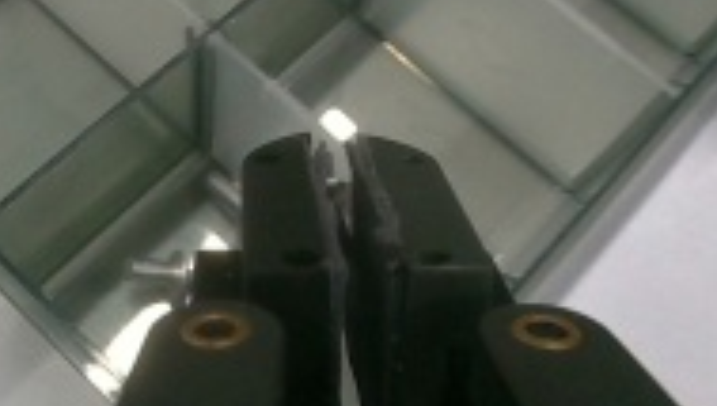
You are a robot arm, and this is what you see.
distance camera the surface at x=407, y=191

About 9.9 cm.

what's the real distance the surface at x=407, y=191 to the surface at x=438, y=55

roughly 8.7 cm

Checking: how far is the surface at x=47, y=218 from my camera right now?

Depth: 13.1 cm.

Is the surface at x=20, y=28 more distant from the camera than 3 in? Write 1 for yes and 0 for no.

1

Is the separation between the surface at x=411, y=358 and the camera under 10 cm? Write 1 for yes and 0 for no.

1

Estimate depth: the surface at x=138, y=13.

About 14.7 cm.

